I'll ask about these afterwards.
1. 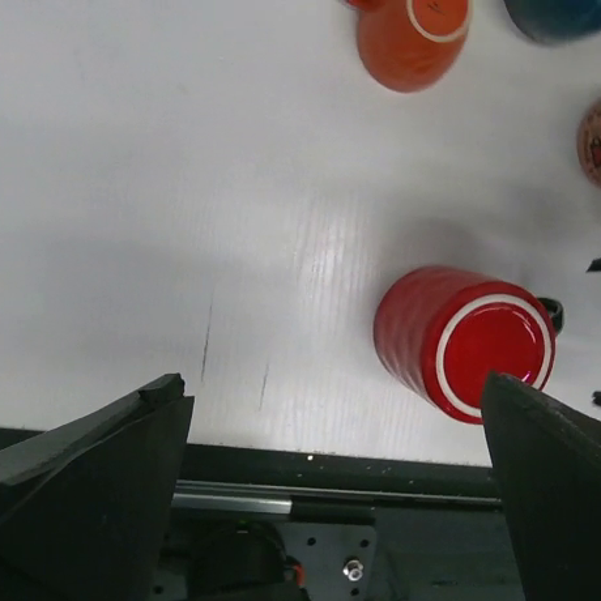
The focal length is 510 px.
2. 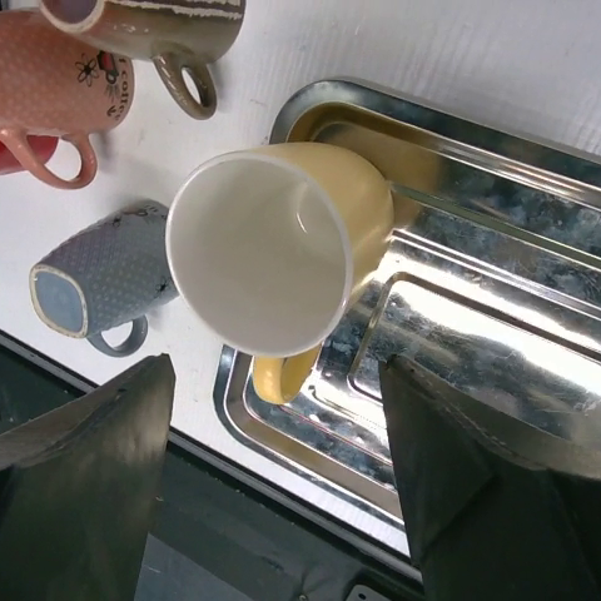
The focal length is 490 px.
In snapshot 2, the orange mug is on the left.
